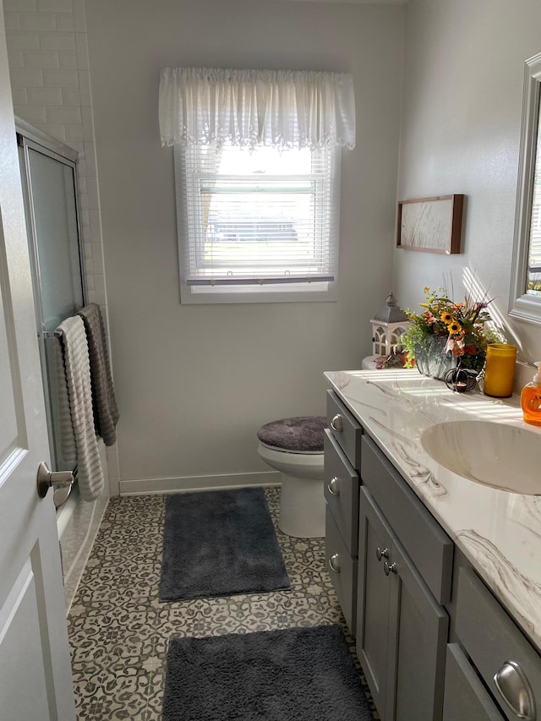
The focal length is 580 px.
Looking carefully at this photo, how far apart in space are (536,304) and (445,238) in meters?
0.69

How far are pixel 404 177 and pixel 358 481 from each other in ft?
5.78

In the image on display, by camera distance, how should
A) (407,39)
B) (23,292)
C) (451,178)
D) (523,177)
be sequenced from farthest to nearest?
(407,39)
(451,178)
(523,177)
(23,292)

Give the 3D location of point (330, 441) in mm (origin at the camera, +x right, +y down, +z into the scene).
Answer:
(212, 285, 2051)

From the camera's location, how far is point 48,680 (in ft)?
3.86

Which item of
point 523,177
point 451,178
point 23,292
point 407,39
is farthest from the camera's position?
point 407,39

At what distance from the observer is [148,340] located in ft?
9.84

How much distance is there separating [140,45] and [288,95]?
72 centimetres

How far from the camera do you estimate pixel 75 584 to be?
2.35 meters

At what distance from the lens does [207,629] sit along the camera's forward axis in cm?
211

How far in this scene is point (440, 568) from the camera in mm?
1094

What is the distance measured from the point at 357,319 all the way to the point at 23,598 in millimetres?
2370

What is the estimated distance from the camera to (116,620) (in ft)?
7.11

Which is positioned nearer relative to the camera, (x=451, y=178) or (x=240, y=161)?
(x=451, y=178)

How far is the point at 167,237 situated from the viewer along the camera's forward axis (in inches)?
114

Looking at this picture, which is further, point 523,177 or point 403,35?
point 403,35

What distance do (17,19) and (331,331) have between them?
81.4 inches

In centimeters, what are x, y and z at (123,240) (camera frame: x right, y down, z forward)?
(-72, -59, 288)

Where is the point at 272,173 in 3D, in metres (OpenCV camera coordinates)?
(0.01, -0.93, 2.90)

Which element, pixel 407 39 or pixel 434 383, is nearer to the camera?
pixel 434 383

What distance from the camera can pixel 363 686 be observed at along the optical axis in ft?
5.97

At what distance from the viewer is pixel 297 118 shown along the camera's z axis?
2.79 m

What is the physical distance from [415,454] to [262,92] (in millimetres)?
2054
